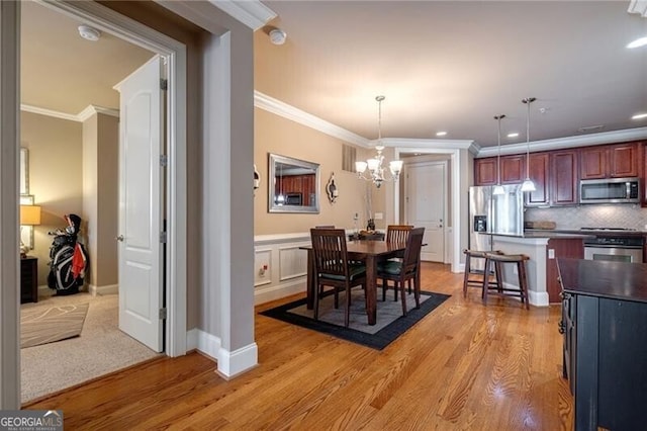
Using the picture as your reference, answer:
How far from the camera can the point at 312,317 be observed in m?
3.27

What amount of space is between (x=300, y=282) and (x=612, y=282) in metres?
3.46

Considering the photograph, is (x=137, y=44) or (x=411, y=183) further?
(x=411, y=183)

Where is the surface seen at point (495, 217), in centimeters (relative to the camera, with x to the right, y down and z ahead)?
(319, 3, 562)

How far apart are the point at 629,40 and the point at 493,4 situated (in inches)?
56.2

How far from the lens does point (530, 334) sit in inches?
110

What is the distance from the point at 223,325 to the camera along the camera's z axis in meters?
2.12

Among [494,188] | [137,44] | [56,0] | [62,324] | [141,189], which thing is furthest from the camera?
[494,188]

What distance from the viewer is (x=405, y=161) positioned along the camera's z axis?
730 centimetres

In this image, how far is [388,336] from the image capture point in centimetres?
275

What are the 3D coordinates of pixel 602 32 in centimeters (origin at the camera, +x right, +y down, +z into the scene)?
(220, -144, 240)

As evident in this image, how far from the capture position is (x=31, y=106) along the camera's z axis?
4.02 m

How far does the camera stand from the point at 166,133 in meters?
2.36

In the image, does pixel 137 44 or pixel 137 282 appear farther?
pixel 137 282

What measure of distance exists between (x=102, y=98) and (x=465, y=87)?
14.3 ft

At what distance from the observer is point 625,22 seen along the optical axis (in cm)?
228

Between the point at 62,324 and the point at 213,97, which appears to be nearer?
the point at 213,97

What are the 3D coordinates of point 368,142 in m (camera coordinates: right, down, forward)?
(0.87, -1.42, 5.89)

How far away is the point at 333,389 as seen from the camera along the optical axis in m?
1.94

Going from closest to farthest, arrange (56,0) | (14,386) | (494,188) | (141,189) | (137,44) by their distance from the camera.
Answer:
(14,386), (56,0), (137,44), (141,189), (494,188)

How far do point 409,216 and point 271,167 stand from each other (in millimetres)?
4382

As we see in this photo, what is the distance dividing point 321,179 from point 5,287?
12.6 feet

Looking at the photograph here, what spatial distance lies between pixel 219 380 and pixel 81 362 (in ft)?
3.70
